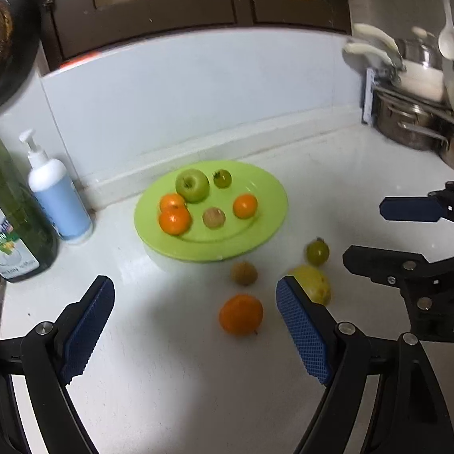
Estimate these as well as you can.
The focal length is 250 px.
Would placing the brownish fruit located at (x=243, y=273) require more free space than placing the green apple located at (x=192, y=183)? Answer: No.
In a smallest-to-largest lineup, would putting the green apple after the brownish fruit located at (x=243, y=273) be a mistake? Answer: No.
If the photo were flipped upside down, which of the green apple or the brownish fruit located at (x=243, y=273) would end up nearer the top edge? Answer: The brownish fruit.
With y measured upward from the image's bottom edge, which of the brownish fruit located at (x=243, y=273) or the green apple comes first when sorting by y descending? Answer: The green apple.
